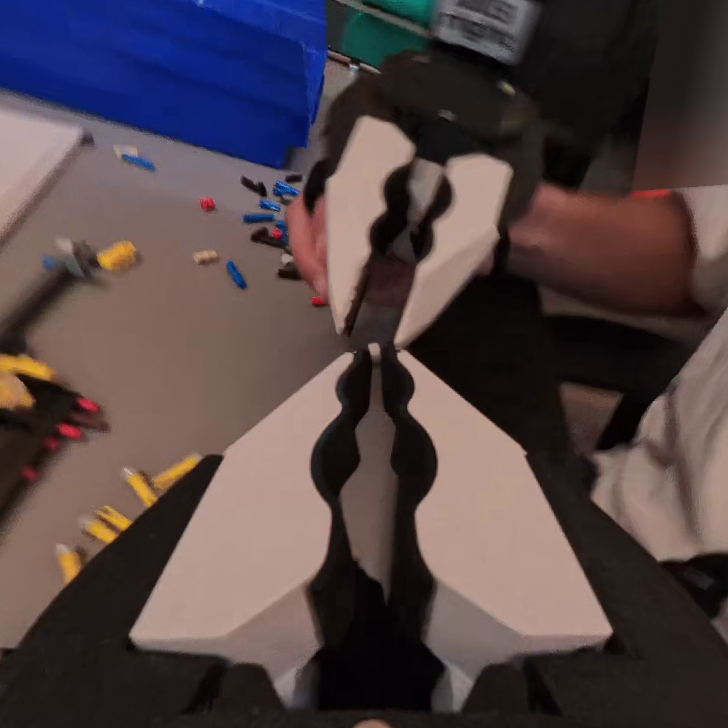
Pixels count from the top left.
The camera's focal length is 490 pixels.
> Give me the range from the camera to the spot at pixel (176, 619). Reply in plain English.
Approximately 6.4 cm.
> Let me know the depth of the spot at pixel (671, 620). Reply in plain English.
It's 6.2 cm away.
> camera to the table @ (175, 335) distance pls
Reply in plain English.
The table @ (175, 335) sits about 28.2 cm away.
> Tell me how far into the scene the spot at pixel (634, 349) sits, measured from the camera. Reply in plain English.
It's roughly 43.2 cm from the lens.
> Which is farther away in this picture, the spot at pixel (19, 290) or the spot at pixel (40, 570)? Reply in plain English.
I think the spot at pixel (19, 290).
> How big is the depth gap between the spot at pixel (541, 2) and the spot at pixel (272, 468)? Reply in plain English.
My estimate is 11.7 cm.
